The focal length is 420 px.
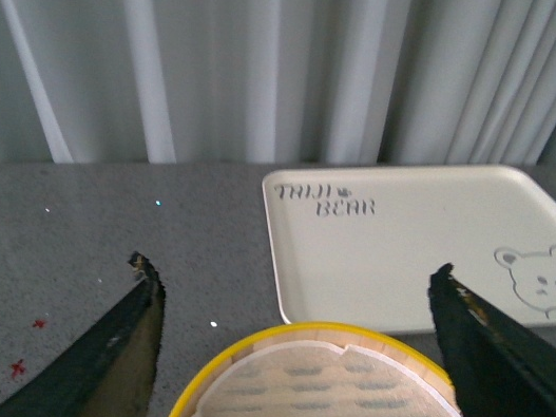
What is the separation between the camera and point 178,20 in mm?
519

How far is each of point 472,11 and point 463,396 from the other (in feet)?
1.83

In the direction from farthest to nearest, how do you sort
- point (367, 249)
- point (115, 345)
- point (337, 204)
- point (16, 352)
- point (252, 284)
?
point (337, 204) > point (367, 249) > point (252, 284) > point (16, 352) > point (115, 345)

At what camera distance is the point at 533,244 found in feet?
1.79

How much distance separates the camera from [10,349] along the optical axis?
0.37 m

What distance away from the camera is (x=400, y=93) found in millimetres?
642

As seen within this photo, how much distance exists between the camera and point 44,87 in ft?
1.77

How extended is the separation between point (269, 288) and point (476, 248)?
268mm

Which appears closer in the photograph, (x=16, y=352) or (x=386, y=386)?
(x=386, y=386)

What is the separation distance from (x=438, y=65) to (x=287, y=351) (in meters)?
0.45

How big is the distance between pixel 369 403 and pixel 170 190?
0.39 meters

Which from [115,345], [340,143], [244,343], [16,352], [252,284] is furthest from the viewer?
[340,143]

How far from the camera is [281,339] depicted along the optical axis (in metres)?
0.33

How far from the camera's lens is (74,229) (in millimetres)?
512

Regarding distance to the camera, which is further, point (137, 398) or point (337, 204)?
point (337, 204)

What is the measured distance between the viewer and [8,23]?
0.50m

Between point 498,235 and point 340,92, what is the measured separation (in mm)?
284

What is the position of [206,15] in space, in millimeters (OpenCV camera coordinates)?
(-92, -249, 531)

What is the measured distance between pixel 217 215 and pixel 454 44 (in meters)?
0.38

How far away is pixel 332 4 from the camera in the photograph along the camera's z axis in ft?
1.79

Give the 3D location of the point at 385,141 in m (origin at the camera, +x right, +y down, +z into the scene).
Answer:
(0.176, -0.109, 0.700)

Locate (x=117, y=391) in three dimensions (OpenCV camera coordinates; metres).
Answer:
(-0.027, 0.031, 0.070)
